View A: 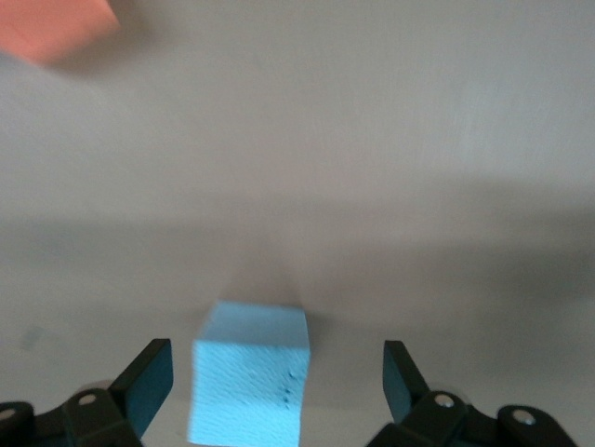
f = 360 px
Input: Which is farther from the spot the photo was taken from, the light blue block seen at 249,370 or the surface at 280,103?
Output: surface at 280,103
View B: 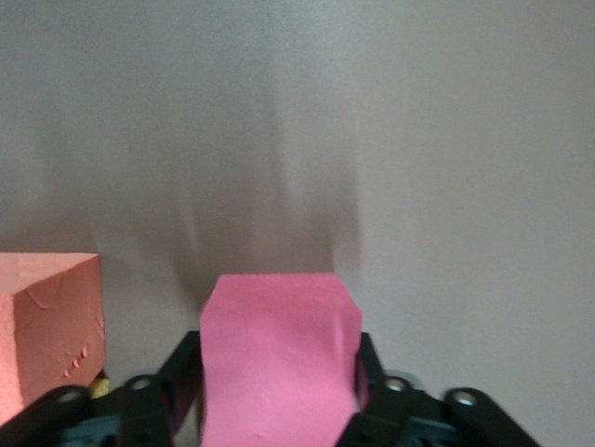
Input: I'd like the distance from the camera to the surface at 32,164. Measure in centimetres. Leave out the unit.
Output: 16.6
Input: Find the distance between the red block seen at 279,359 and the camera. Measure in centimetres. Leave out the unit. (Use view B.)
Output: 13.6
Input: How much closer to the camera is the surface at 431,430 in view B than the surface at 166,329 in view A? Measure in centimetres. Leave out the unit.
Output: 14.2
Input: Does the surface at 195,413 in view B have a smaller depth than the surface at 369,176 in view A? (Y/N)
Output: Y
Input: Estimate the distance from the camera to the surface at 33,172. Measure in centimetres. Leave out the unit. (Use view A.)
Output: 22.7
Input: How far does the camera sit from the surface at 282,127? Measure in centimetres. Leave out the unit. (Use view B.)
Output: 17.5
